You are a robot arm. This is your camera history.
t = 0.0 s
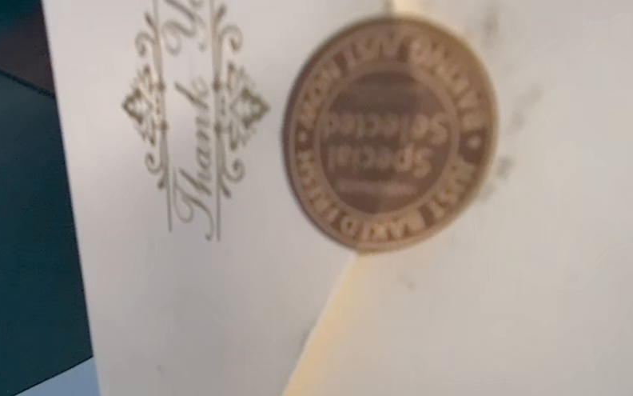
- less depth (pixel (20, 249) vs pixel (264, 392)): Pixel (264, 392).
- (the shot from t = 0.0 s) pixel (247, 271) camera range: 7.3 centimetres.
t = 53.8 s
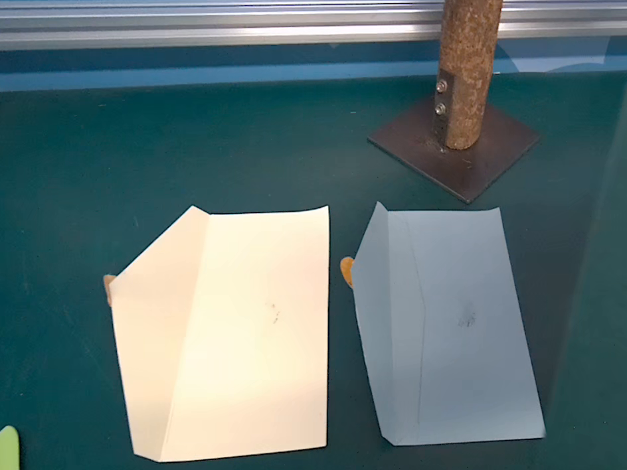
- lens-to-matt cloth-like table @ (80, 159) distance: 52.9 centimetres.
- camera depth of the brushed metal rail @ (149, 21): 52.5 centimetres.
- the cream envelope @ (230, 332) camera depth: 37.0 centimetres.
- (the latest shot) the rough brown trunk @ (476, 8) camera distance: 36.5 centimetres.
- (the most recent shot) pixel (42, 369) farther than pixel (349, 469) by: 9.2 centimetres.
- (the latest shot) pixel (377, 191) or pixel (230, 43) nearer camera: Pixel (377, 191).
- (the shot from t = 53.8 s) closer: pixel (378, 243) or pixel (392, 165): Pixel (378, 243).
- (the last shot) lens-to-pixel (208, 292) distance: 39.8 centimetres.
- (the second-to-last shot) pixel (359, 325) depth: 7.4 centimetres.
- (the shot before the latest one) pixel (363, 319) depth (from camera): 7.3 centimetres.
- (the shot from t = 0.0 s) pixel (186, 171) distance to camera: 7.0 centimetres.
